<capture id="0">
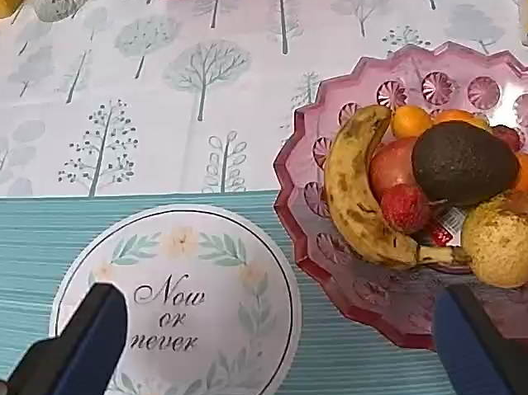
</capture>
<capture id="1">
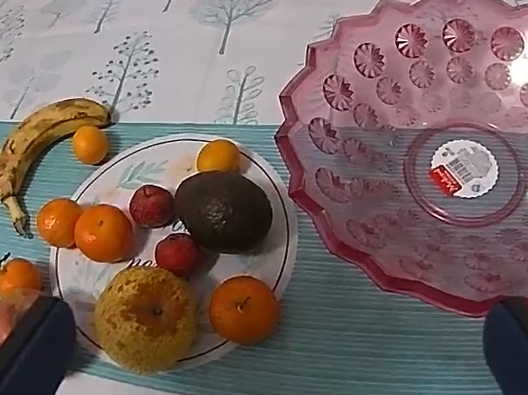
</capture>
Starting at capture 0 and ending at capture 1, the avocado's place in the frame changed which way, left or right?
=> left
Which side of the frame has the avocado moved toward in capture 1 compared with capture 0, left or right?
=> left
